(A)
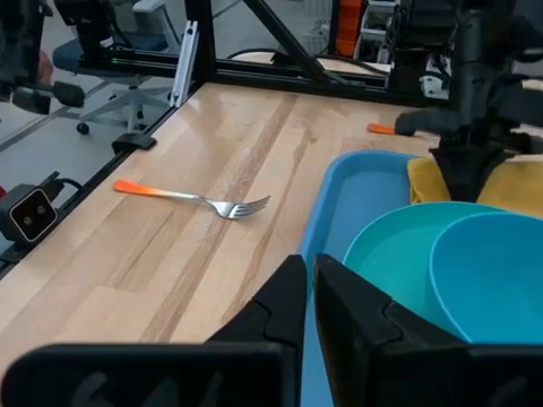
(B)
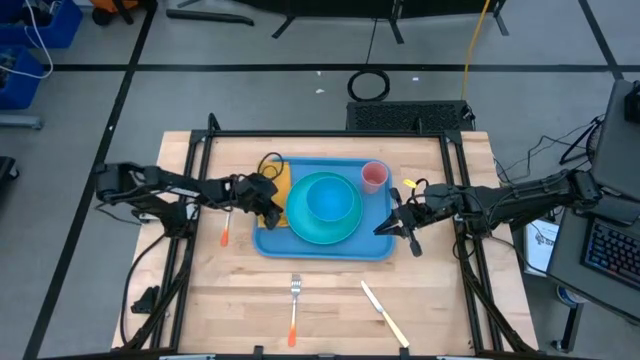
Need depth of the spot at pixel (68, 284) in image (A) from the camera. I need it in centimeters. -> 34.7
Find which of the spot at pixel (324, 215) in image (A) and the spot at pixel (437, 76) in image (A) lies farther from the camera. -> spot at pixel (437, 76) in image (A)
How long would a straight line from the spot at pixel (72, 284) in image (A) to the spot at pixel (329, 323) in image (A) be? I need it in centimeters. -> 33.6
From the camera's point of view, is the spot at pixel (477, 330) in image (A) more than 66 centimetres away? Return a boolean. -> False
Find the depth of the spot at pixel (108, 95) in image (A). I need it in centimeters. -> 258.0
